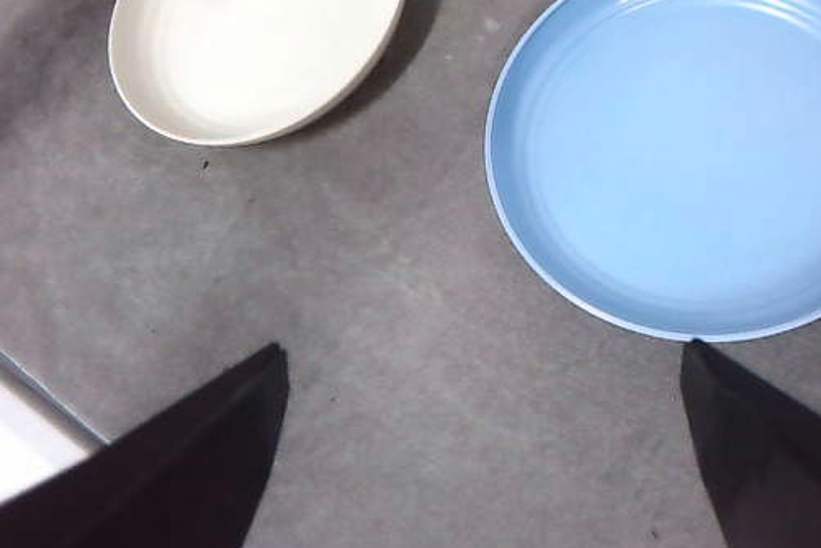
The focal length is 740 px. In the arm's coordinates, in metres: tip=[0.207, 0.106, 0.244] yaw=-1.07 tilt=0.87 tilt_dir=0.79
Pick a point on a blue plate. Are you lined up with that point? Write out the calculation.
Blue plate: at (717, 125)
Where the gripper would land if lowered straight down: (648, 480)
Error right in the picture ~ 0.049 m
Error up in the picture ~ 0.158 m
Picture right, in the arm's axes = (cos(yaw), sin(yaw)) = (cos(-1.07), sin(-1.07)) = (0.480, -0.877)
Picture up, in the arm's axes = (-sin(yaw), cos(yaw)) = (0.877, 0.480)
Move = error right * picture right + error up * picture up = 0.049 * (0.480, -0.877) + 0.158 * (0.877, 0.480) = (0.162, 0.033) m
Target = tip + move = (0.207, 0.106) + (0.162, 0.033) = (0.369, 0.139) m
Length of the move = sqrt(0.162**2 + 0.033**2) = 0.165 m
Lined up (within 0.02 m)? 0.165 >= 0.02, so no
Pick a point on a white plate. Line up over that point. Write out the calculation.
White plate: at (233, 48)
Where the gripper would land if lowered straight down: (648, 480)
Error right in the picture ~ -0.230 m
Error up in the picture ~ 0.254 m
Picture right, in the arm's axes = (cos(yaw), sin(yaw)) = (cos(-1.07), sin(-1.07)) = (0.480, -0.877)
Picture up, in the arm's axes = (-sin(yaw), cos(yaw)) = (0.877, 0.480)
Move = error right * picture right + error up * picture up = -0.230 * (0.480, -0.877) + 0.254 * (0.877, 0.480) = (0.112, 0.324) m
Target = tip + move = (0.207, 0.106) + (0.112, 0.324) = (0.319, 0.430) m
Length of the move = sqrt(0.112**2 + 0.324**2) = 0.343 m
Lined up before moving (within 0.02 m)? 0.343 >= 0.02, so no
